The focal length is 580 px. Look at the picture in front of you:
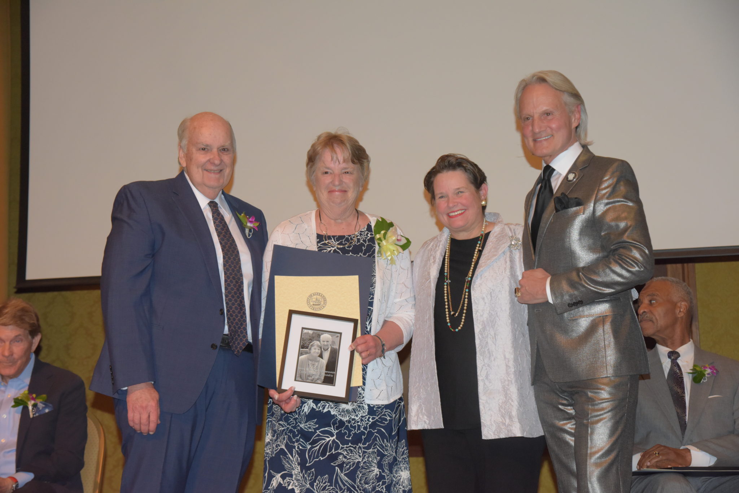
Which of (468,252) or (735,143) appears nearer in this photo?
(468,252)

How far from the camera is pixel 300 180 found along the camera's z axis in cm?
384

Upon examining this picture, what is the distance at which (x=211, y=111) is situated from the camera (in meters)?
4.00

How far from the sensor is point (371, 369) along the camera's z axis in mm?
2355

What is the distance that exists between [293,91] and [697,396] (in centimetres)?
292

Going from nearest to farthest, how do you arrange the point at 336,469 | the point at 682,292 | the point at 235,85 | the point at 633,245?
1. the point at 633,245
2. the point at 336,469
3. the point at 682,292
4. the point at 235,85

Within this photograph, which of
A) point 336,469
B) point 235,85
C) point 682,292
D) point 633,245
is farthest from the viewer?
point 235,85

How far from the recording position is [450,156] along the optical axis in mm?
2473

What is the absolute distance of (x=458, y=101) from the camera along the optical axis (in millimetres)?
3674

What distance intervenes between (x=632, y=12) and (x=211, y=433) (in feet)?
10.8

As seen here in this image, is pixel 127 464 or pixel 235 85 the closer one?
pixel 127 464

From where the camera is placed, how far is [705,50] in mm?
3434

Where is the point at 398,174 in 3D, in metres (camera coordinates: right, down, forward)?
(0.18, -0.46, 3.72)

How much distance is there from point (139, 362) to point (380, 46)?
255 cm

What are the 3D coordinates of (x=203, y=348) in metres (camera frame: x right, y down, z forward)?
(-0.63, 0.39, 2.23)

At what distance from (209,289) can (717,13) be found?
3.29 meters

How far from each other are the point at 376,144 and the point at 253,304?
5.43ft

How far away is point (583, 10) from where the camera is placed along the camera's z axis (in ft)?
11.7

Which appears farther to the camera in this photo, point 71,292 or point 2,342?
point 71,292

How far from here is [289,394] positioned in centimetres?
215

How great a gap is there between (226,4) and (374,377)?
113 inches

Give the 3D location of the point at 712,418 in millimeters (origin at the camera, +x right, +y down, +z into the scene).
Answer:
(1644, 826, 2797)

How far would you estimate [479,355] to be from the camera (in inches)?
90.2
